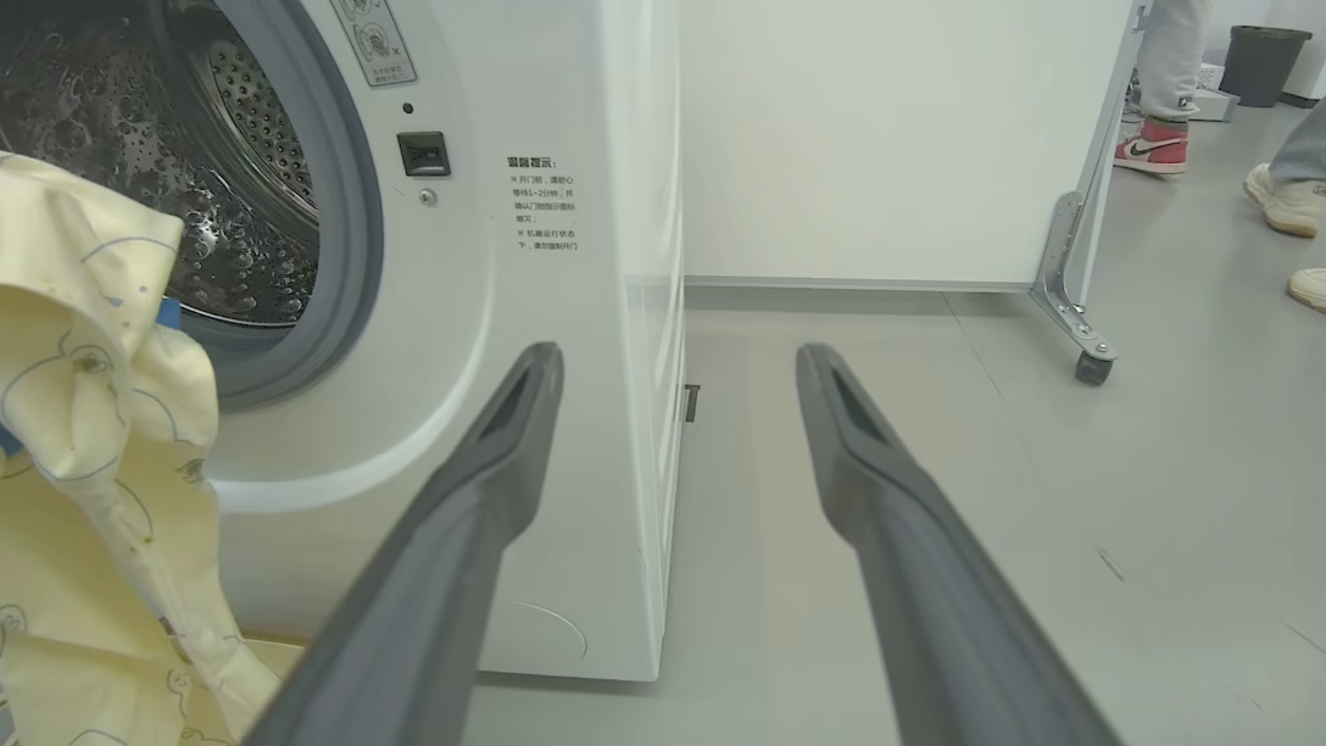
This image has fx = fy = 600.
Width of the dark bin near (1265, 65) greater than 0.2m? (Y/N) Y
